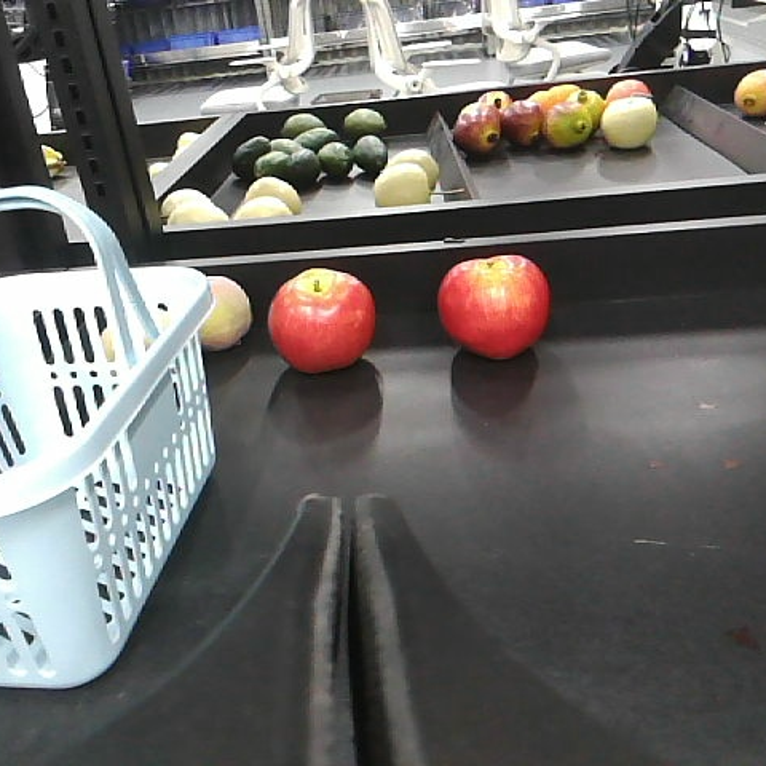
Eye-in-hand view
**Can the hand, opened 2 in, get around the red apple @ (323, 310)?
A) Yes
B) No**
B)

